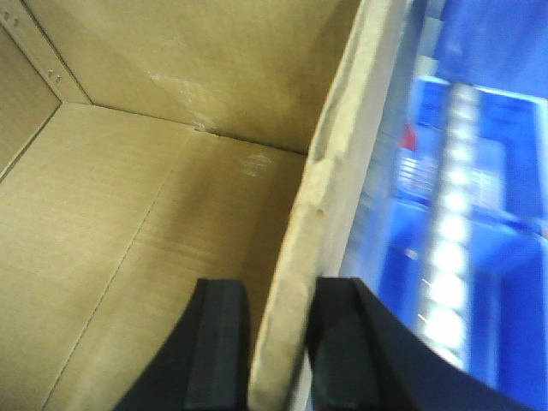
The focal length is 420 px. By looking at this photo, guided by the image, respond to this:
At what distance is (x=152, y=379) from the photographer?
7.3cm

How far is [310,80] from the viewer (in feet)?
0.92

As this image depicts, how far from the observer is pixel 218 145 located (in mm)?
371

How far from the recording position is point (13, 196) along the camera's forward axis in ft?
1.19

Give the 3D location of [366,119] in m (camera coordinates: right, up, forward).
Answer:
(0.035, 0.027, 0.158)

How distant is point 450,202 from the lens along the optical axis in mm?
441

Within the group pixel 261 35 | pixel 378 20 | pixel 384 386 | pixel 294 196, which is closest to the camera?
pixel 384 386

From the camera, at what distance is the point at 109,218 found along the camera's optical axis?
0.34 meters

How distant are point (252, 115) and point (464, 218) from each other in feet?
0.82

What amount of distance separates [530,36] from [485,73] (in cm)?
6.6

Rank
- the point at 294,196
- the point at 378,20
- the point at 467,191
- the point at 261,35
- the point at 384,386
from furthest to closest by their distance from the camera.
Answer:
the point at 467,191 → the point at 294,196 → the point at 261,35 → the point at 378,20 → the point at 384,386

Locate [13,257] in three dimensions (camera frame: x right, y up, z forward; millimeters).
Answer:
(-202, -51, 330)

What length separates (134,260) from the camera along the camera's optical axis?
0.32 m

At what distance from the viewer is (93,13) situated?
301 mm

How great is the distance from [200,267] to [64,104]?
237 mm

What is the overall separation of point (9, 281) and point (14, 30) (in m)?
0.20

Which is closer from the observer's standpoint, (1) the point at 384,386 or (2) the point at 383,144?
(1) the point at 384,386

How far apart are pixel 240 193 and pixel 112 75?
0.490 ft

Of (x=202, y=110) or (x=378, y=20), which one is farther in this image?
(x=202, y=110)

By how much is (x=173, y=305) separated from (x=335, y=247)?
184 millimetres

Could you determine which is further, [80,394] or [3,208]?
[3,208]

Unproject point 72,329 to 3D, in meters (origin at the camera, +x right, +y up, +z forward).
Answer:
(-0.139, -0.096, 0.295)

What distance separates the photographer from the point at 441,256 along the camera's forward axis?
1.291ft
